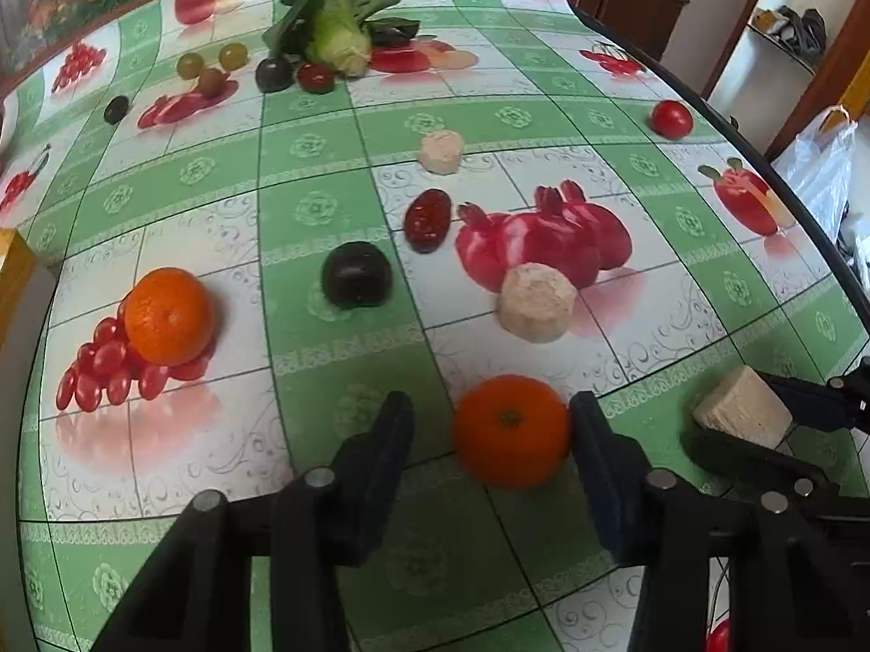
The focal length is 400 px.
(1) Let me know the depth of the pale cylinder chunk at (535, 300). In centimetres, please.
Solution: Approximately 14.3 cm.
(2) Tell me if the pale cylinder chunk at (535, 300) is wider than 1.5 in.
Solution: No.
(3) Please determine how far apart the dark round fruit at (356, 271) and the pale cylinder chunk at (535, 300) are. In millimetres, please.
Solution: Approximately 64 mm.
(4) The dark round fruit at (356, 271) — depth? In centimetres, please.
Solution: Approximately 13.1 cm.
